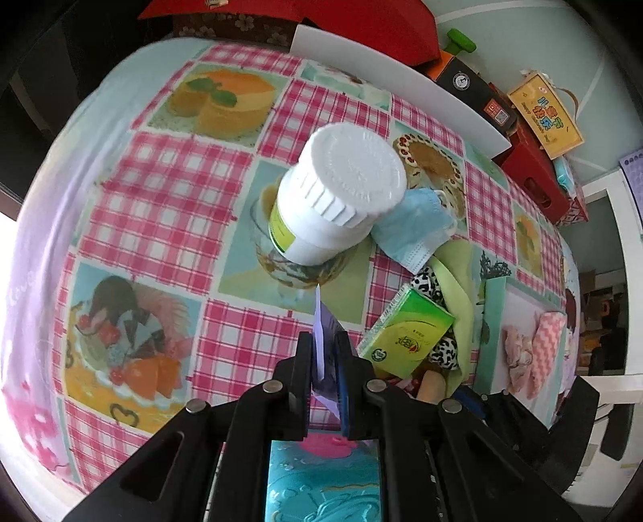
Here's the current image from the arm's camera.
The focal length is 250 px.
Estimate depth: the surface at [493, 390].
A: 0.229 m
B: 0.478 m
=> A: 0.229 m
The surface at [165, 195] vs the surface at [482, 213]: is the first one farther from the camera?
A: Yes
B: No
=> B: No
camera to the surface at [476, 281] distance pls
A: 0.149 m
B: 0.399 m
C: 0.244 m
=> C: 0.244 m
